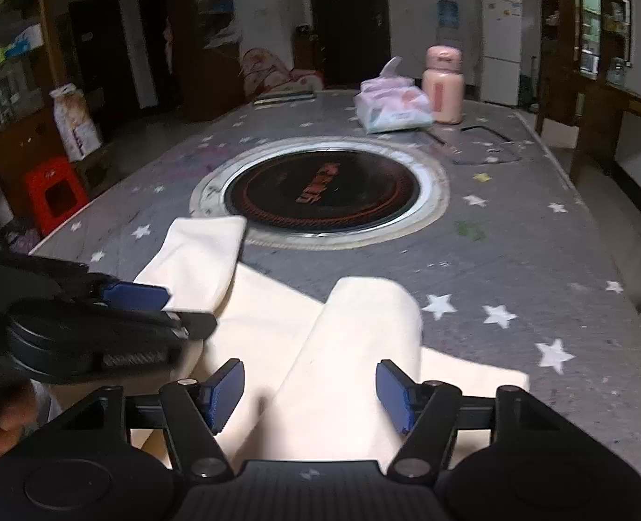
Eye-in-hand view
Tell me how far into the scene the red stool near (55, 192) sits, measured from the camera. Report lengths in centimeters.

147.2 cm

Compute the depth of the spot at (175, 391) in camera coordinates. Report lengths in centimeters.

8.3 cm

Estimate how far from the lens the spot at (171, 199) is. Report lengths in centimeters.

40.7 cm

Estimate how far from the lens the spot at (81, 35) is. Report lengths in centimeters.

290.3 cm

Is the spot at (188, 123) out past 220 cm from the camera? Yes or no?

yes

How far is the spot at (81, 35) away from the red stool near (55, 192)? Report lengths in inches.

129.2 in

